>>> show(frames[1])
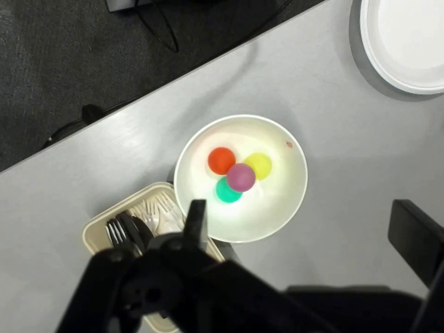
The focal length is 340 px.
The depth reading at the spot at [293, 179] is 48.2cm.
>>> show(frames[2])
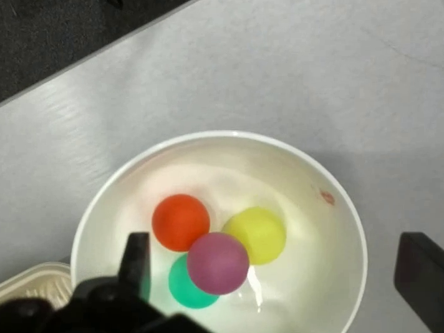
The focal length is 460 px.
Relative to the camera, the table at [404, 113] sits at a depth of 33.9cm.
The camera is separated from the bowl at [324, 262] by 31.5cm.
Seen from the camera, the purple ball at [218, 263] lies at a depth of 28.8cm.
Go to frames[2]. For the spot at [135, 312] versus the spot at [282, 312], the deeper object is the spot at [282, 312].
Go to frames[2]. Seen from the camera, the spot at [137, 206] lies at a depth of 32.1cm.
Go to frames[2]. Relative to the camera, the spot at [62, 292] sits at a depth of 33.8cm.
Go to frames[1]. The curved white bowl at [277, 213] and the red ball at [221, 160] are 11.1cm apart.
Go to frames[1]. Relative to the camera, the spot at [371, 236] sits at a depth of 57.1cm.
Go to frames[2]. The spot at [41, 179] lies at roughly 32.6cm from the camera.
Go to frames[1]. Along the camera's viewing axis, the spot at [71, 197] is 50.9cm out.
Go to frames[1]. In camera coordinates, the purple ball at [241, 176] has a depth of 46.6cm.
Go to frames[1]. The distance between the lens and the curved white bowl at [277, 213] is 48.5cm.
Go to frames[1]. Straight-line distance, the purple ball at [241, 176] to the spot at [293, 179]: 7.7cm.
